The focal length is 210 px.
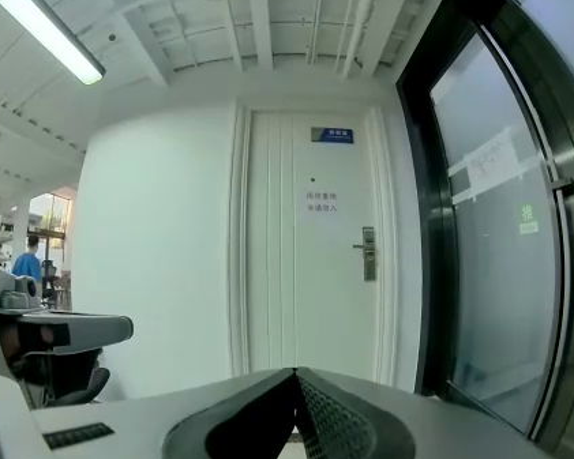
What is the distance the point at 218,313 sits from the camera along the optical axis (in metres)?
1.13

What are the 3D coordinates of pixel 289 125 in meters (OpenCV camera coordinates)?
(0.016, -0.744, 1.438)

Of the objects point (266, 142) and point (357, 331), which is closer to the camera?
point (357, 331)

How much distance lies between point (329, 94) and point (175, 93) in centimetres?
125.5

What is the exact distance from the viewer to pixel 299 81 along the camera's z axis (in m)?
1.50

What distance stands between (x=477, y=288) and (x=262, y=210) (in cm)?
132.3

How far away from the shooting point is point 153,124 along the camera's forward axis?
57.72 inches

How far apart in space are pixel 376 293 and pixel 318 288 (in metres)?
0.37

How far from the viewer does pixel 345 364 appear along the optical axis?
1071mm

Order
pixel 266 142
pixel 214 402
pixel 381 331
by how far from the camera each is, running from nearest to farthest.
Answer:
pixel 214 402 < pixel 381 331 < pixel 266 142

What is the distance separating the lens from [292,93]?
1.47 metres

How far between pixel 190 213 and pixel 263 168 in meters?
0.56

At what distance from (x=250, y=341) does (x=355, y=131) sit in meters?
1.60

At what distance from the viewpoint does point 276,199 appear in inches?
52.02

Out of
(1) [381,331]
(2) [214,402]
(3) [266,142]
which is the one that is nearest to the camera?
(2) [214,402]

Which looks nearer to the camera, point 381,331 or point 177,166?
point 381,331

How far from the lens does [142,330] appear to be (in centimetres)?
112.1

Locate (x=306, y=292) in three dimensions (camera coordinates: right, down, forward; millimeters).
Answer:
(114, 375, 1186)

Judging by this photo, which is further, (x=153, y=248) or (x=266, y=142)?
(x=266, y=142)

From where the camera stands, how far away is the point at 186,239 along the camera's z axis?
48.70 inches

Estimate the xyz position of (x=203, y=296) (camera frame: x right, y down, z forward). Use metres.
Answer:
(-0.510, 0.392, 1.155)

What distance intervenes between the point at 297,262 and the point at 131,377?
1.49 metres

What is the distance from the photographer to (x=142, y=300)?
1.16 m
